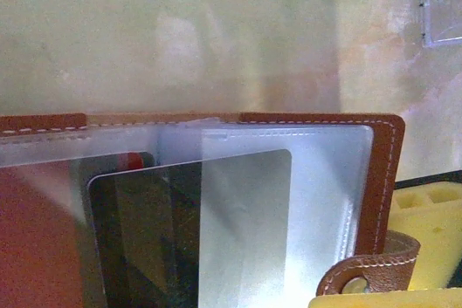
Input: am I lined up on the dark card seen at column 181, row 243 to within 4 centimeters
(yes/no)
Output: yes
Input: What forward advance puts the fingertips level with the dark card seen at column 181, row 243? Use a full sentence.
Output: The gripper's remaining advance to be level with the dark card seen at column 181, row 243 is 0.8 centimeters.
